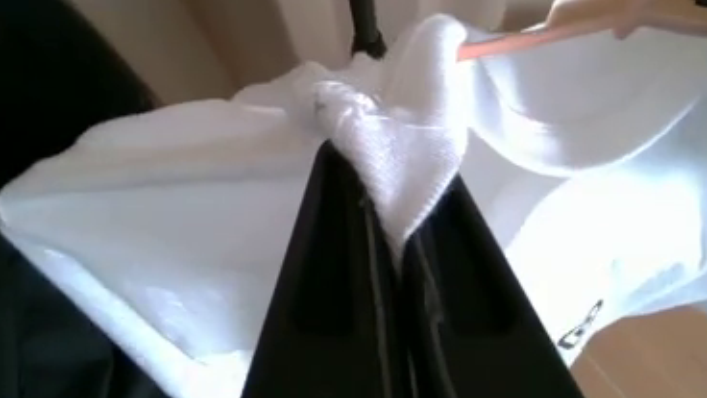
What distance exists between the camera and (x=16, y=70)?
0.438 metres

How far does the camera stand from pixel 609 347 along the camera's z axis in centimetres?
120.7

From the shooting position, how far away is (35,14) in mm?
470

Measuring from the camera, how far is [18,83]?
0.437m

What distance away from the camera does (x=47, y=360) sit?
1.116 ft

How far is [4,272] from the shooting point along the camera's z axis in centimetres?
32.3

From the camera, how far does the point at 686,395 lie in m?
1.147

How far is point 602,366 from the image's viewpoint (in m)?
1.196
